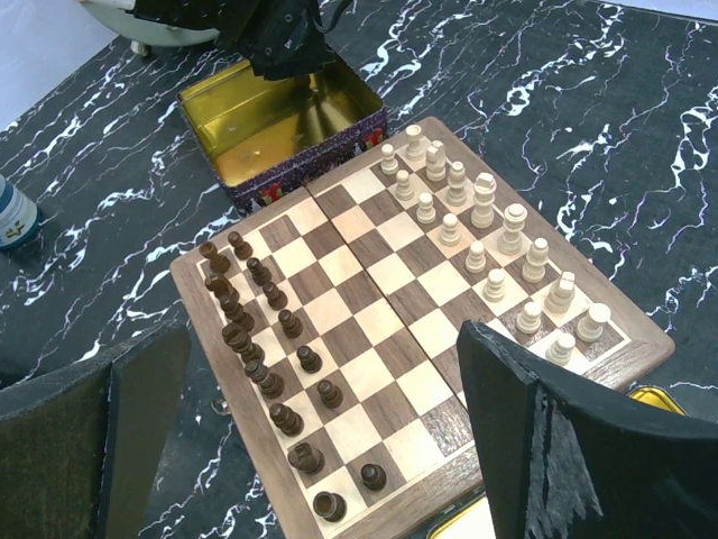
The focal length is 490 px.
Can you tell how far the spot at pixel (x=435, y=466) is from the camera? 0.312 m.
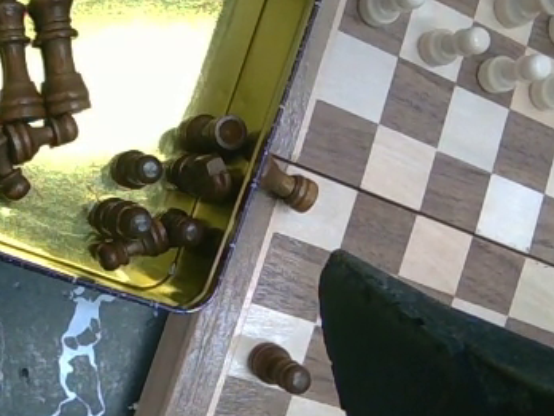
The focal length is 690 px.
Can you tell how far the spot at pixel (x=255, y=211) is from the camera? 0.276 m.
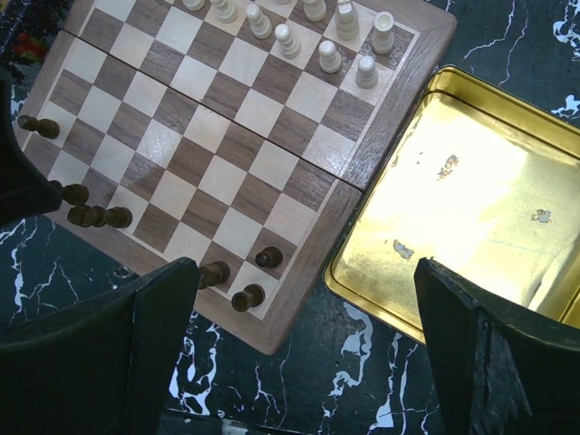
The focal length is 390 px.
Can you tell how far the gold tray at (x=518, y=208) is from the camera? 0.278 m.
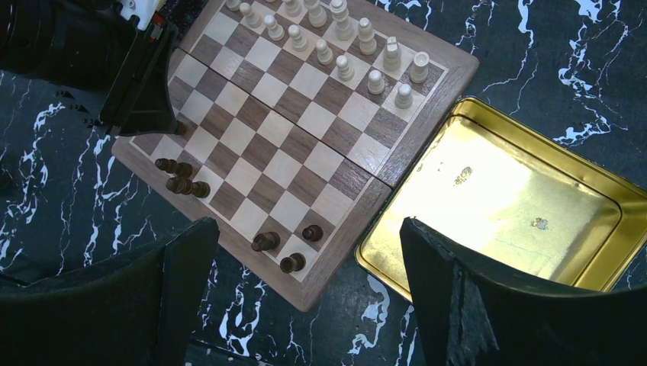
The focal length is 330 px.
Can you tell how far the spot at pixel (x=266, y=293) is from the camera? 0.343 m.
